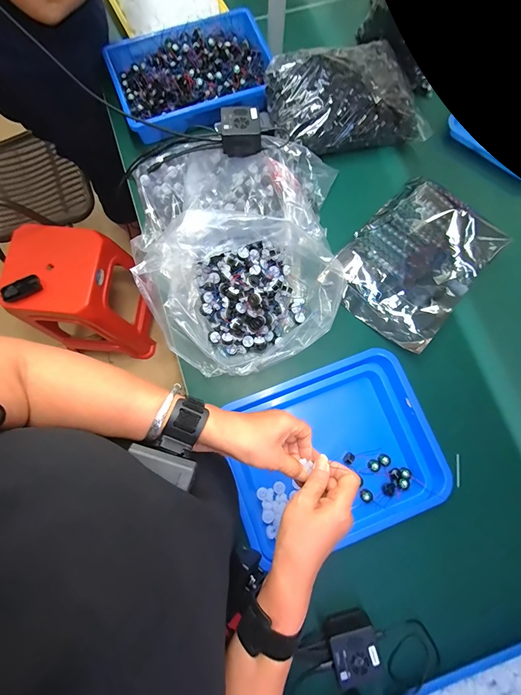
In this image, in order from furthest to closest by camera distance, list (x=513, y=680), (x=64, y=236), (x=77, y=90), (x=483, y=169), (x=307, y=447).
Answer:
(x=64, y=236)
(x=483, y=169)
(x=77, y=90)
(x=513, y=680)
(x=307, y=447)

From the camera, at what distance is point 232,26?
72.1cm

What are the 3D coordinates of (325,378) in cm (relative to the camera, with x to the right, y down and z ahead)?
(12.6, 6.0, 56.8)

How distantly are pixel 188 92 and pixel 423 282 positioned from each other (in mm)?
671

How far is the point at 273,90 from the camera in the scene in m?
0.66

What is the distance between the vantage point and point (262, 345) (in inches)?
22.99

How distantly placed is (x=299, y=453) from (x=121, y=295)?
122.3 centimetres

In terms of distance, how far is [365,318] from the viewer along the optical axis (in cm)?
61.9

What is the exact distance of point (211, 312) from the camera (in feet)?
1.88

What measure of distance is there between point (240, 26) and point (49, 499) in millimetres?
1040

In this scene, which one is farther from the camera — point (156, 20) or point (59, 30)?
point (156, 20)

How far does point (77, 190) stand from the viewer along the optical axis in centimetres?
110.9

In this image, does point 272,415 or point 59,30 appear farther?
point 59,30

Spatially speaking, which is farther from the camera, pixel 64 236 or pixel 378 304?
pixel 64 236

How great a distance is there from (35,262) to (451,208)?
45.21 inches

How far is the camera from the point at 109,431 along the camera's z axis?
0.28 metres

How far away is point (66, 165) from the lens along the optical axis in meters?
1.11

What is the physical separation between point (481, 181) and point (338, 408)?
0.68 metres

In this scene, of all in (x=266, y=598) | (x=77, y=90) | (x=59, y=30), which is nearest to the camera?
(x=266, y=598)

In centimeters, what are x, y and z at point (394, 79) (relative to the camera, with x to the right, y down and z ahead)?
(29.5, -59.0, 64.9)

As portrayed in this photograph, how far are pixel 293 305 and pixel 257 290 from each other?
98 millimetres

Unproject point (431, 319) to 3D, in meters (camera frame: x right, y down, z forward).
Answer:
(0.347, -0.058, 0.598)

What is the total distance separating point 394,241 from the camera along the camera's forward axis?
0.63 m
